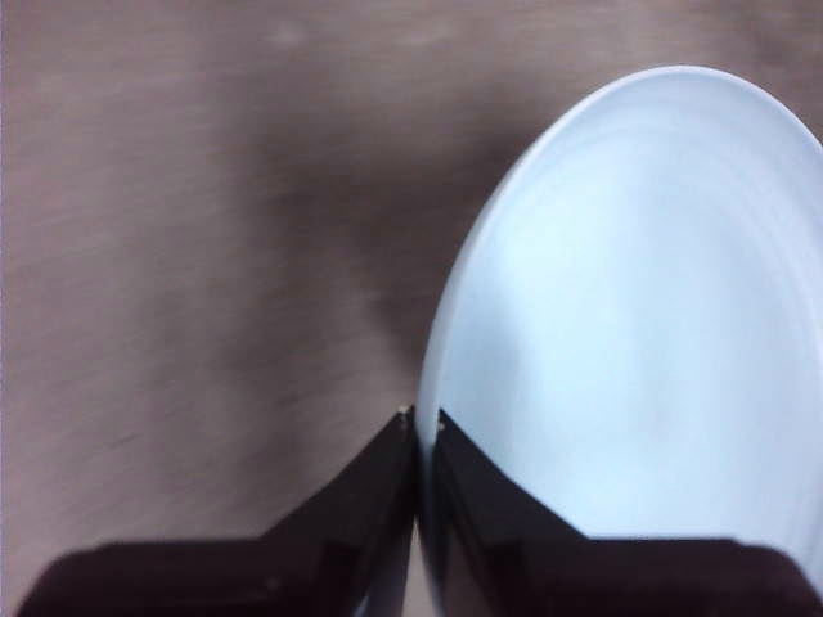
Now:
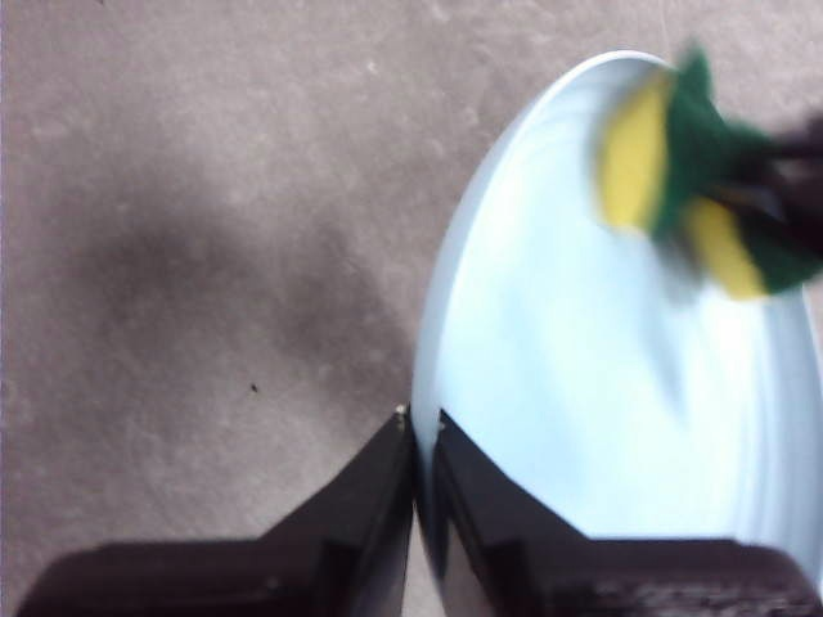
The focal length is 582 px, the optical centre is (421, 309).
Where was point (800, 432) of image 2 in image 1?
out of view
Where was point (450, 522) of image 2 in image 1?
on the gripper
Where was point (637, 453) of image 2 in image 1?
out of view
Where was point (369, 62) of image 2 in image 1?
out of view
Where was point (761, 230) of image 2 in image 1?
out of view
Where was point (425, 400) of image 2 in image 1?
moved
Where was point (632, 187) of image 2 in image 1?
out of view
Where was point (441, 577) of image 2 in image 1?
on the gripper
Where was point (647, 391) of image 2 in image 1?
out of view
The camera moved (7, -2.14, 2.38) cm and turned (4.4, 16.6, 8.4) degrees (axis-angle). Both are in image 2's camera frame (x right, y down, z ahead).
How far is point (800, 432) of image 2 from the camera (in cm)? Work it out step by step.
Match in image 1: out of view, so can't triangulate
Depth by eye: about 21.6 cm
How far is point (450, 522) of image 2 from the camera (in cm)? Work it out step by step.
Match in image 1: it moves with the camera, so can't triangulate
Depth by eye: about 9.5 cm
